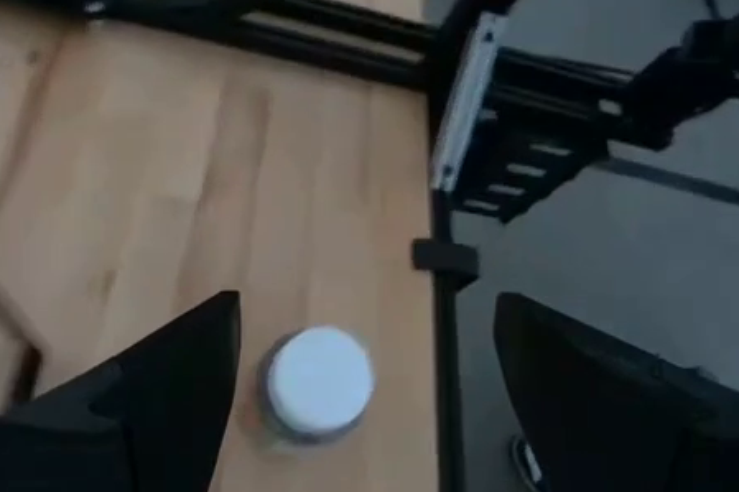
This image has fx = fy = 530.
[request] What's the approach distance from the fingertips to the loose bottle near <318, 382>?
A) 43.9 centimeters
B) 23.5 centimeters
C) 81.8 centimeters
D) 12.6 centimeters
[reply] D
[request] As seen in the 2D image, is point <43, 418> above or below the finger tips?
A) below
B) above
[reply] A
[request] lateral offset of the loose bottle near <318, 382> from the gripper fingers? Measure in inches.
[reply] 0.6 inches left
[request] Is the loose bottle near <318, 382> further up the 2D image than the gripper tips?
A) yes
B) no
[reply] B
